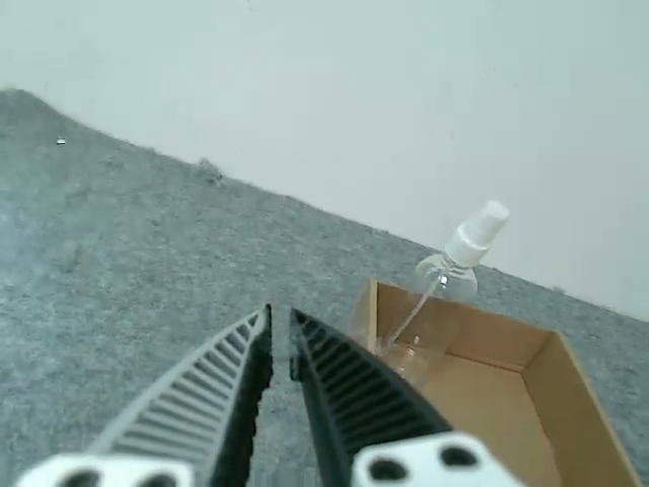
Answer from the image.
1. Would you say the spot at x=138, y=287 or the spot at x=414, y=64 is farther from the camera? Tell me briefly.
The spot at x=414, y=64.
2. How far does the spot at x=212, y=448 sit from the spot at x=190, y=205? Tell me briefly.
44.9 centimeters
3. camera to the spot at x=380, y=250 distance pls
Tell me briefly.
Looks like 53.8 centimeters.
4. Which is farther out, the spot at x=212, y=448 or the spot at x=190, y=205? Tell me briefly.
The spot at x=190, y=205, it's more distant.
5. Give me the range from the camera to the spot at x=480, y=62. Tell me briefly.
Maybe 45.7 centimeters.
